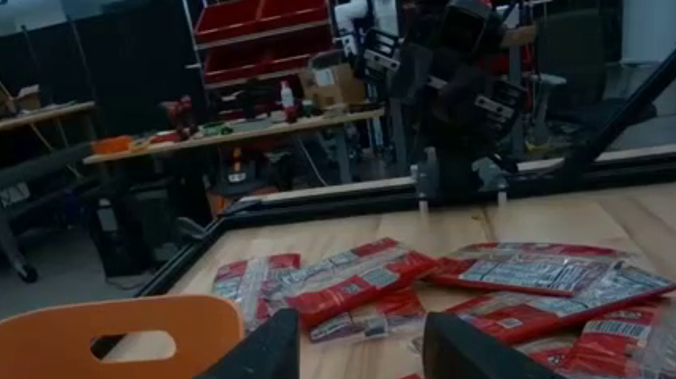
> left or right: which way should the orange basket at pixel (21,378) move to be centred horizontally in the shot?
right
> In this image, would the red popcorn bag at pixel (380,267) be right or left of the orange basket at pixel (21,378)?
right
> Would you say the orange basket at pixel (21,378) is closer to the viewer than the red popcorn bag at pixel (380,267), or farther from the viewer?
closer
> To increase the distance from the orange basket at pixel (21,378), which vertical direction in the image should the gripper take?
up
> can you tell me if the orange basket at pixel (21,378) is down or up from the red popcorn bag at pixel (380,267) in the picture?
down
